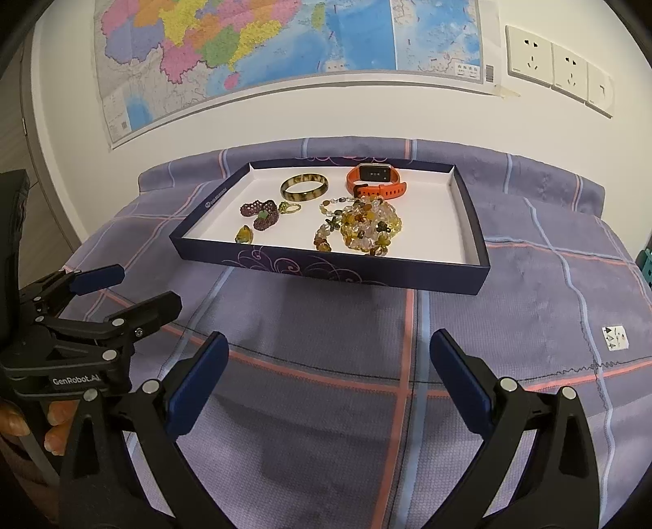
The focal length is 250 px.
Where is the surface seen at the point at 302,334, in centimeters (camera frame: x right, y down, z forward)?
(-1.8, 5.0, 16.8)

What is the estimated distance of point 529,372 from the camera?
0.115 meters

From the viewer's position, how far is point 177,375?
6.9 cm

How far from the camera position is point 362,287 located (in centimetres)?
19.4

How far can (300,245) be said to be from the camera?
238mm

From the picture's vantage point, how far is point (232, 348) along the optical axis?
0.163m

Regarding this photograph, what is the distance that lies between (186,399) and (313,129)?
16.29 inches

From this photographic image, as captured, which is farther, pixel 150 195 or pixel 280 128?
pixel 150 195

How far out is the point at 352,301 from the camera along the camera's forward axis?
0.185 metres

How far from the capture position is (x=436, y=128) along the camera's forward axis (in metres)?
0.324

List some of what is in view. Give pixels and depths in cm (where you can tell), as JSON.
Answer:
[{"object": "yellow pendant", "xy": [243, 235], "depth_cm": 24.9}, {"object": "shallow dark blue box", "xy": [326, 267], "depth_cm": 19.3}, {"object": "small white sticker", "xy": [615, 337]}, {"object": "orange watch", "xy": [375, 179]}, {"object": "green-brown bangle", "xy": [304, 188]}]

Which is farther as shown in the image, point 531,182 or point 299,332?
point 531,182

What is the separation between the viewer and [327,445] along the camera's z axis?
110 mm

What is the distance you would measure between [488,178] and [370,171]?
0.655ft

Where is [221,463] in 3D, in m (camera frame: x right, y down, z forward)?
(-0.063, 0.117, 0.100)

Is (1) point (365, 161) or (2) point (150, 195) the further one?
(2) point (150, 195)

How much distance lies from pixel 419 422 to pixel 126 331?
0.163 metres

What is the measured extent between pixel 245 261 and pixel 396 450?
0.189 meters
